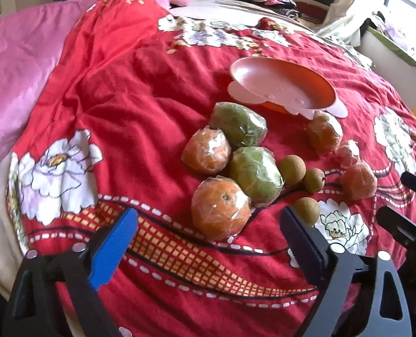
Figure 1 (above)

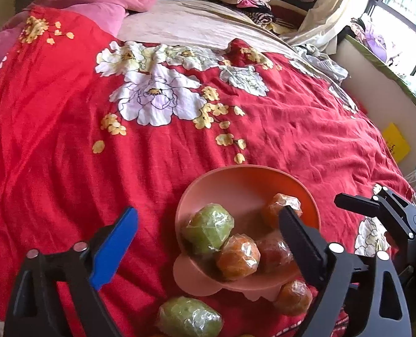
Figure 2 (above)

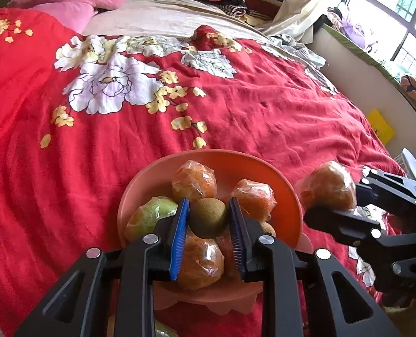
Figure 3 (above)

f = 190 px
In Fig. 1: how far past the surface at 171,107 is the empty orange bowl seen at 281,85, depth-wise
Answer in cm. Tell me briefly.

4.8cm farther.

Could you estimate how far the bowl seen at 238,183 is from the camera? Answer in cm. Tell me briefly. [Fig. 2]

Roughly 20.9cm.

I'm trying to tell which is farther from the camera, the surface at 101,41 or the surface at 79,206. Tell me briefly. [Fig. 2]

It would be the surface at 101,41.

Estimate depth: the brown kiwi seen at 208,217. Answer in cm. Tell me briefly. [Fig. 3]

Maybe 10.9cm.

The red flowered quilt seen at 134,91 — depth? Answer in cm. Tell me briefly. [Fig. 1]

Looks like 22.2cm.

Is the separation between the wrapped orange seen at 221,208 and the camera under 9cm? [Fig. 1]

No

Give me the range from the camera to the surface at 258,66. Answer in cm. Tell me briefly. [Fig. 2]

I'd say 36.9cm.

